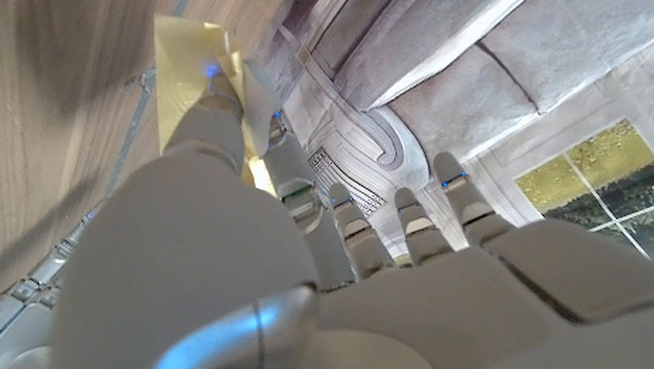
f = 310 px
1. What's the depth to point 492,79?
about 459 mm
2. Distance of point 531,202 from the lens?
about 511 mm
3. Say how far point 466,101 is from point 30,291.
about 576 mm
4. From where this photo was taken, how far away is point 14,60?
about 162 mm
